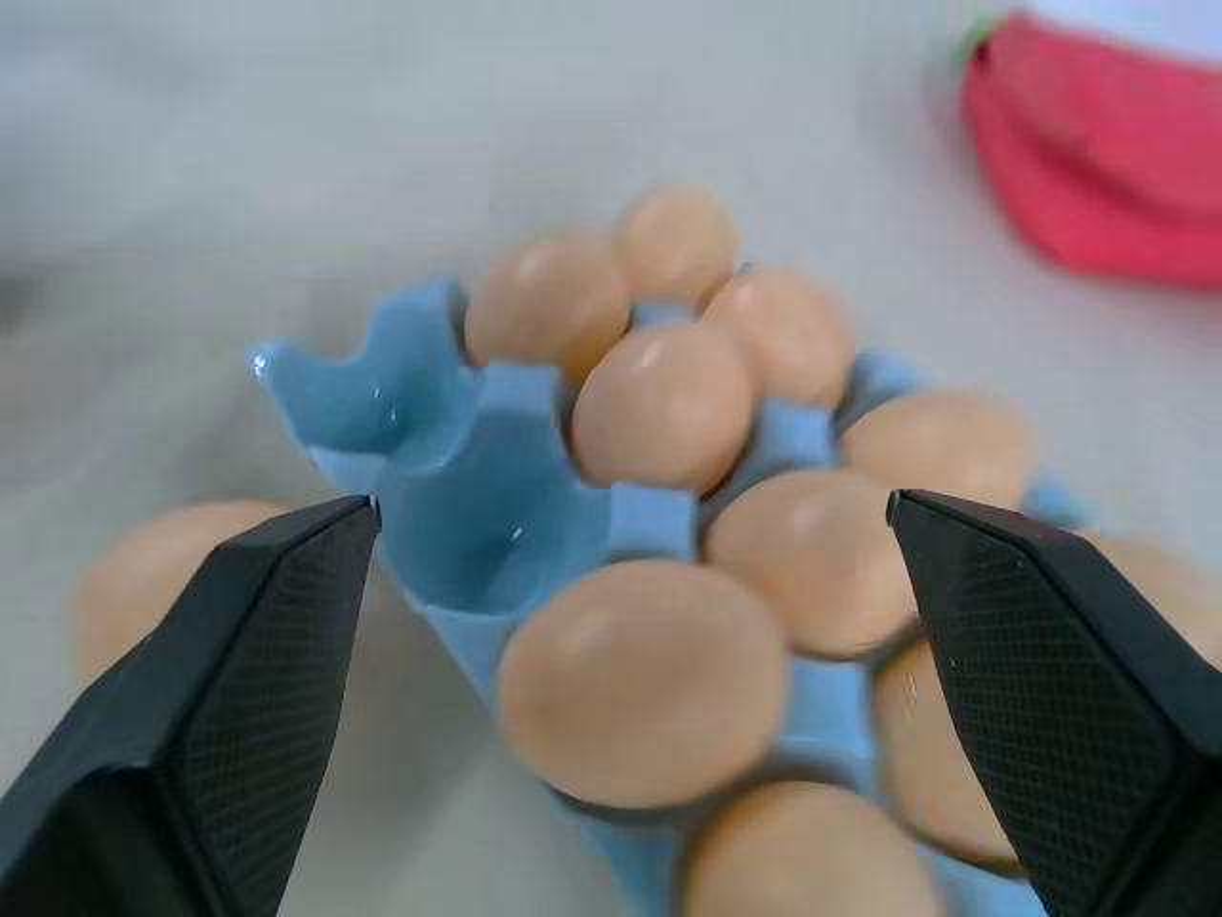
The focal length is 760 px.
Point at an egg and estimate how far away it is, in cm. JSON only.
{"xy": [642, 686], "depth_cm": 12.9}
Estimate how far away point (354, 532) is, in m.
0.094
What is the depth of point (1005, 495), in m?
0.184
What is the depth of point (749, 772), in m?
0.128
